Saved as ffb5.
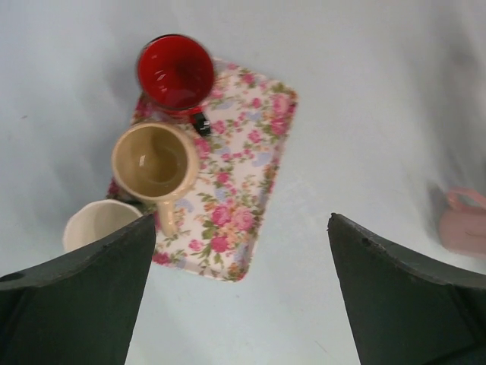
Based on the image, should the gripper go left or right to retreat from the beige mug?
right
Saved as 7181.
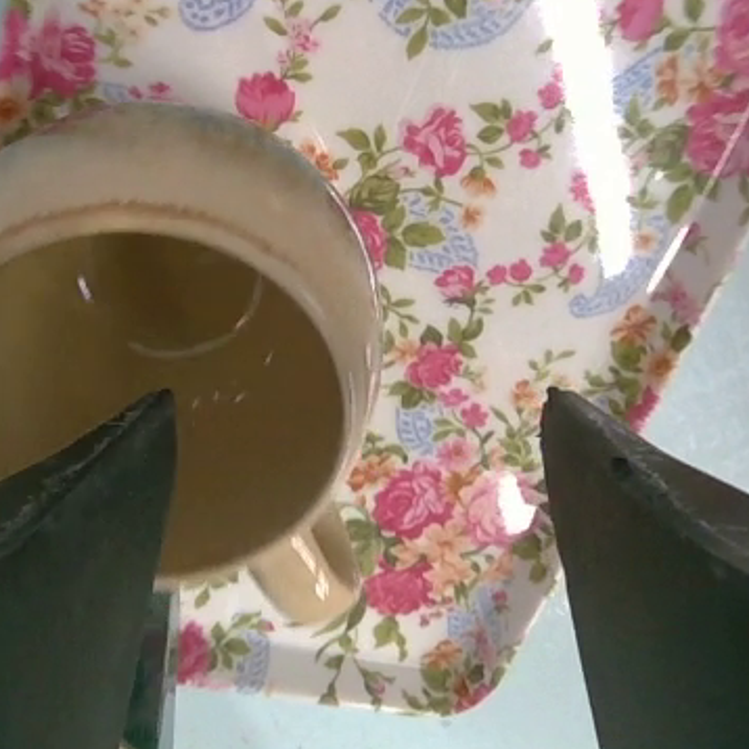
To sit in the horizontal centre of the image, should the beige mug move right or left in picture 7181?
right
